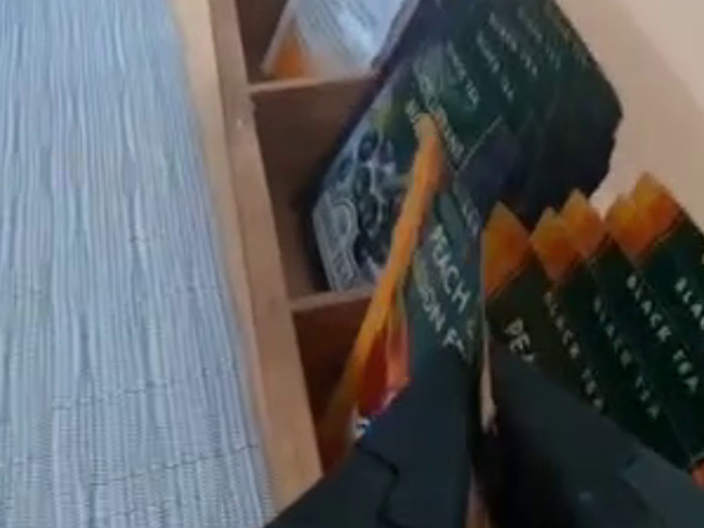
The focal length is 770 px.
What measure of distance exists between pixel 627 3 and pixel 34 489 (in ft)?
0.97

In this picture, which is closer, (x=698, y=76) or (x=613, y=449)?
(x=613, y=449)

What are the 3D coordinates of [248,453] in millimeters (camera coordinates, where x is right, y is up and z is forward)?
(-26, -48, 194)

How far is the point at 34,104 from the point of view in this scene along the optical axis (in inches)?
11.66

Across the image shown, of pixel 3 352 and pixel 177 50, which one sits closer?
pixel 3 352

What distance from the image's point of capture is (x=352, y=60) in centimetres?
22.2

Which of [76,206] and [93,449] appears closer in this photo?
[93,449]

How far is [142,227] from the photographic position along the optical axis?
0.25 m

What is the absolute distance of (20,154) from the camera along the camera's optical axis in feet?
0.91

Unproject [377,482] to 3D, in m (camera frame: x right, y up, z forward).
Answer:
(0.002, -0.019, 0.067)

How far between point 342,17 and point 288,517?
0.624 ft

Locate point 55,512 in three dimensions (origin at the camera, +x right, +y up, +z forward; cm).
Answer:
(-7.1, -6.0, 18.5)

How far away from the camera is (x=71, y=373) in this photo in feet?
0.70

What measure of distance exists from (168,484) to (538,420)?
13.2cm

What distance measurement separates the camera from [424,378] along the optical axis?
9.3 centimetres

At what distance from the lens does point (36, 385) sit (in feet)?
0.69

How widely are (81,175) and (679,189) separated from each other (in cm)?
20.3

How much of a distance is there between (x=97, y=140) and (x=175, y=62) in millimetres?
52

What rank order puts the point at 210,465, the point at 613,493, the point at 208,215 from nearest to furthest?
the point at 613,493 → the point at 210,465 → the point at 208,215

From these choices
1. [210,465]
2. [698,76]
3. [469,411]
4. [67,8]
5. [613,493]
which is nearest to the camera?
[613,493]

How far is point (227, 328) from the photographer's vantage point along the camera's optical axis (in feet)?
0.72

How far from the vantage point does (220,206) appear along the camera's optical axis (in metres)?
0.25
